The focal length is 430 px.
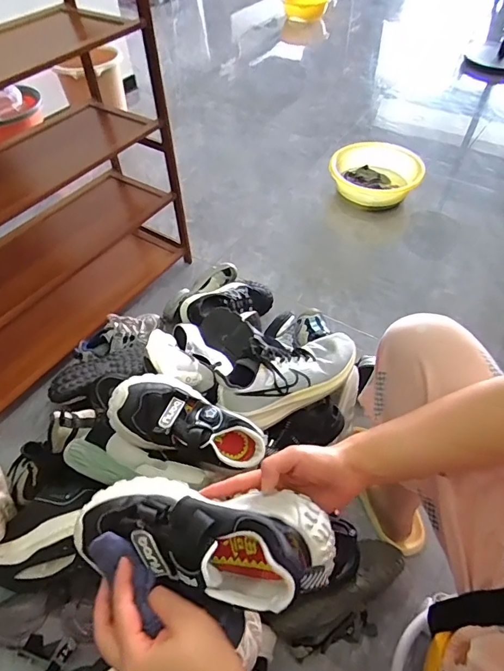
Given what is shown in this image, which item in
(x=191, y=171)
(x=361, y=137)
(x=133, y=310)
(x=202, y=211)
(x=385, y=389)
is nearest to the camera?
(x=385, y=389)

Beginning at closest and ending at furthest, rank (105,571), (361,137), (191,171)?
(105,571) < (191,171) < (361,137)

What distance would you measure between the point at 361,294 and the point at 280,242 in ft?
0.98

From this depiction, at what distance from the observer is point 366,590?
0.65 meters

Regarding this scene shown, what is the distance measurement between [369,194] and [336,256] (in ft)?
0.75

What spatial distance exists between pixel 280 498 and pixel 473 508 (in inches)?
8.92

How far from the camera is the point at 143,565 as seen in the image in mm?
370

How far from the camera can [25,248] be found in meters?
1.25

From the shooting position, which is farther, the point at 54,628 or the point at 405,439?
the point at 54,628

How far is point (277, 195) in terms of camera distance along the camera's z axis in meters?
1.38

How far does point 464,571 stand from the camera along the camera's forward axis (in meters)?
0.47

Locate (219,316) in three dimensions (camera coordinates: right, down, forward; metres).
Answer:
(-0.069, -0.039, 0.896)

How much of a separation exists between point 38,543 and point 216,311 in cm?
51.1

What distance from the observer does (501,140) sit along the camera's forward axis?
83.51 inches

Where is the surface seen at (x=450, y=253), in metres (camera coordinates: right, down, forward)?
(0.578, -0.240, 1.249)

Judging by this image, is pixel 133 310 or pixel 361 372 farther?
pixel 133 310

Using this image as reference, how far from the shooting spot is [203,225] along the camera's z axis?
1327mm

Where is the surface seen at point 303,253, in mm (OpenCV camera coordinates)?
(146, -232, 1213)

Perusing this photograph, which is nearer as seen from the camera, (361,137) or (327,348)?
(327,348)

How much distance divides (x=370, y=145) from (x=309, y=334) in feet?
2.39

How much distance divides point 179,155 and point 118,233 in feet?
1.46

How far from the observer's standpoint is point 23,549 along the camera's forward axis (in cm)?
60.1

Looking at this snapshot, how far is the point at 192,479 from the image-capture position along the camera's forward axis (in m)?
0.57
